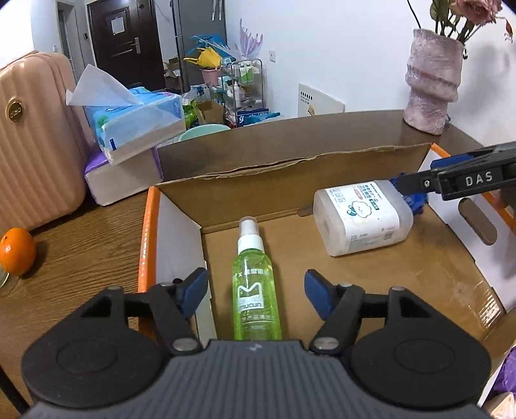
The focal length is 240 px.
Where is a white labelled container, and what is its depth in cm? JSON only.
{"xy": [361, 222], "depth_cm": 18.5}
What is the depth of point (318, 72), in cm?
106.2
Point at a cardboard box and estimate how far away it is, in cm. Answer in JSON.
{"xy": [322, 180], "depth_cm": 23.0}
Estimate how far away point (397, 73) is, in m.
0.640
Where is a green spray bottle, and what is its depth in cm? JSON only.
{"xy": [255, 287], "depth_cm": 16.0}
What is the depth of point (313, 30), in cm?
94.5
